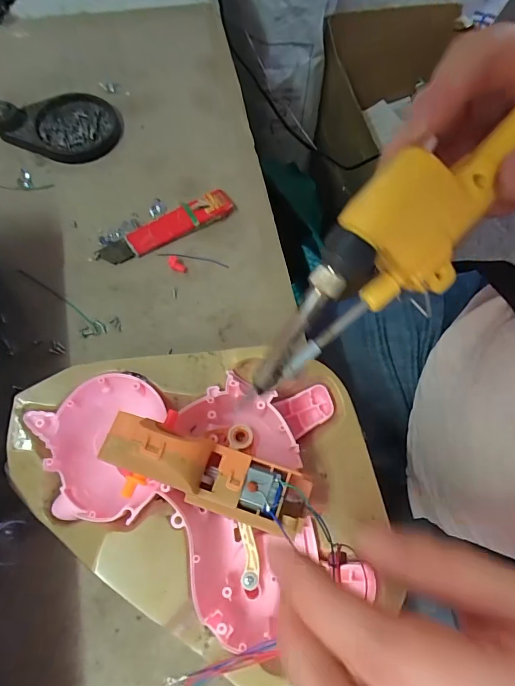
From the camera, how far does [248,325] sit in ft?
0.932

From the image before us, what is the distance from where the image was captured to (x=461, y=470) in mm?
258

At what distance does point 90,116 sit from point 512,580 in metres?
0.403

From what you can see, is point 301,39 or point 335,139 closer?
point 301,39

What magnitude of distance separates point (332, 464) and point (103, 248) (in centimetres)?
22.0

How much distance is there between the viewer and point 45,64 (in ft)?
1.161

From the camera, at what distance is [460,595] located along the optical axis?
11.8 cm

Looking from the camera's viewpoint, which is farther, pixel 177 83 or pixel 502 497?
pixel 177 83

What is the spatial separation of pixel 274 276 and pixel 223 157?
12.1cm

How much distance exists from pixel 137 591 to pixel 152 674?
69 millimetres

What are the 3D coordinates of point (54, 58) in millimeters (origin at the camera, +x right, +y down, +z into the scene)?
(-169, -237, 355)

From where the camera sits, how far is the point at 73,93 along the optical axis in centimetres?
35.5

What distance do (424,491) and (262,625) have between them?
16.4cm

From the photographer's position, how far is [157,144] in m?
0.341

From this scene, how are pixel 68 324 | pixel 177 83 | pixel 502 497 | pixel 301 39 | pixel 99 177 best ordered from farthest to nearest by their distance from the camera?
1. pixel 301 39
2. pixel 177 83
3. pixel 99 177
4. pixel 68 324
5. pixel 502 497

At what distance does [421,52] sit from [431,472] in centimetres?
83.0

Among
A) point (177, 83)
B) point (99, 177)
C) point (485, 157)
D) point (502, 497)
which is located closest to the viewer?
point (485, 157)

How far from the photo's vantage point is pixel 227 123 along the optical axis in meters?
0.360

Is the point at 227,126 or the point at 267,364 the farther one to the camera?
the point at 227,126

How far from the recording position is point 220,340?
0.282 m

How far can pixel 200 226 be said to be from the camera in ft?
1.027

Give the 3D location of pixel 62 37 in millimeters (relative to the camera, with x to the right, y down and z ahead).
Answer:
(-166, -259, 362)

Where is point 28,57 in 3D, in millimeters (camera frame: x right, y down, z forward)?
(-188, -234, 350)
